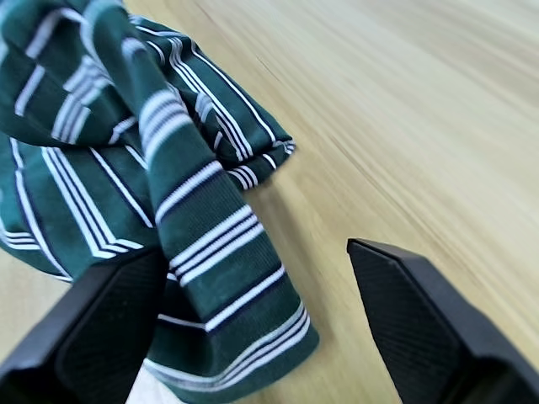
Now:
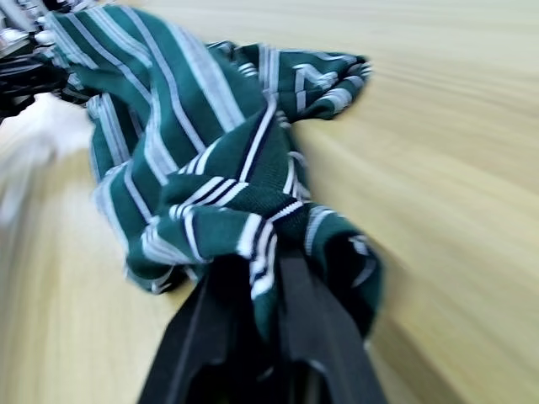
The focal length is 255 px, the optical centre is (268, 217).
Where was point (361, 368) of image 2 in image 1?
on the gripper
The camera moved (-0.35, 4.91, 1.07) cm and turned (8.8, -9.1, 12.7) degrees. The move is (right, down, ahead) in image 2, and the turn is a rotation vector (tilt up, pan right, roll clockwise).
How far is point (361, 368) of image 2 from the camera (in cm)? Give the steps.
In image 1: it moves with the camera, so can't triangulate
Depth by eye ≈ 5.2 cm
